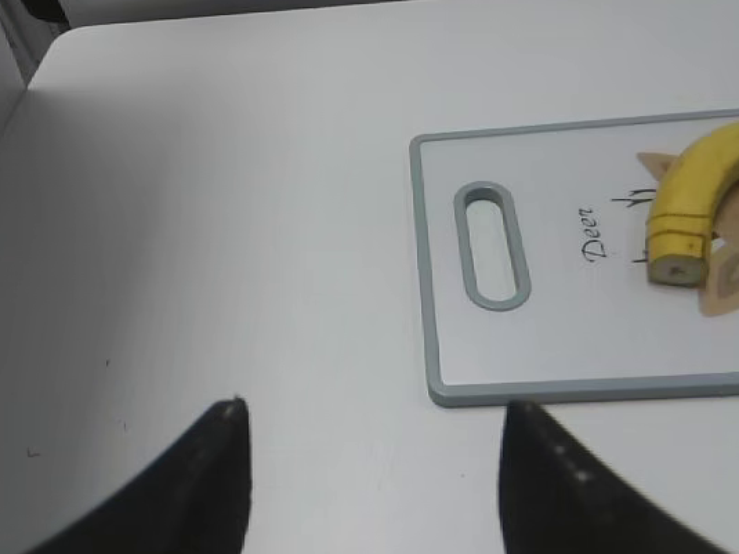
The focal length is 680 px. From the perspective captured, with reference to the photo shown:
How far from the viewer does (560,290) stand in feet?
1.36

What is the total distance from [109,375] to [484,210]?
0.863 ft

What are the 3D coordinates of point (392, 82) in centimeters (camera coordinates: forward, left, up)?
(57.2, -2.0, 16.5)

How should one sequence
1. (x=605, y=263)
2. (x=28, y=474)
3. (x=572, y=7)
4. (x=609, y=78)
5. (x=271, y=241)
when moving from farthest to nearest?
(x=572, y=7), (x=609, y=78), (x=271, y=241), (x=605, y=263), (x=28, y=474)

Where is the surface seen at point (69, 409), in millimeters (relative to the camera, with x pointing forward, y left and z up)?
(395, 174, -77)

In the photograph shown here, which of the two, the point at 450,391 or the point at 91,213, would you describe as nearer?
the point at 450,391

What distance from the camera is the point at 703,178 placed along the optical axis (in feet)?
1.37

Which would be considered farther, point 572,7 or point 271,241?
point 572,7

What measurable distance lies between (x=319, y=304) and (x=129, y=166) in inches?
8.41

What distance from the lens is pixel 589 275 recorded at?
1.376ft

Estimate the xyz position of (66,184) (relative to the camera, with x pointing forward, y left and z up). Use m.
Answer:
(0.523, 0.233, 0.071)

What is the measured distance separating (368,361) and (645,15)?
421mm

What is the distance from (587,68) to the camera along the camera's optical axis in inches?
22.01

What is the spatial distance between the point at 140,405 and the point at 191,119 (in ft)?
0.88

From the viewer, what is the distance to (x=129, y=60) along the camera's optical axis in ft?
2.06

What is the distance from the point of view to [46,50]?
2.311 ft

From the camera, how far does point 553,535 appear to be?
9.2 cm

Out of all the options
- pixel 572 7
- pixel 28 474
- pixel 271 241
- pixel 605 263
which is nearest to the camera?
pixel 28 474

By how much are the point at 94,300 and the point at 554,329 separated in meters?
0.29

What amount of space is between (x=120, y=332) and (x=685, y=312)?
1.120 ft

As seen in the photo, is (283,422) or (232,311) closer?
(283,422)

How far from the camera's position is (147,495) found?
85 mm

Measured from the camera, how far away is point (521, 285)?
0.42 m
